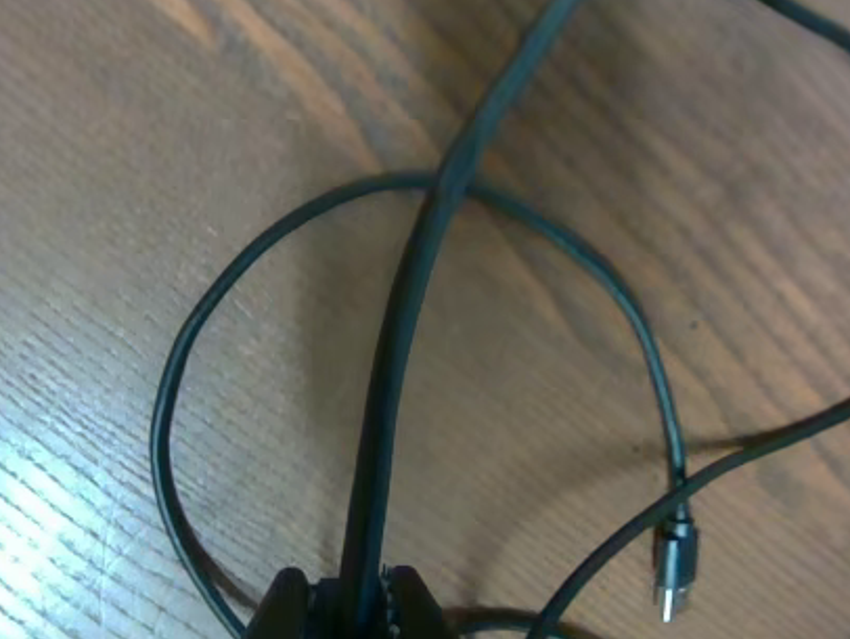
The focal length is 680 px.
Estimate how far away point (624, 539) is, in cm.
22.1
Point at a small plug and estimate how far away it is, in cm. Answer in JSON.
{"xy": [673, 533], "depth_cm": 22.2}
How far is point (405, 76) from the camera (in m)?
0.200
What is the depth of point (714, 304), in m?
0.222
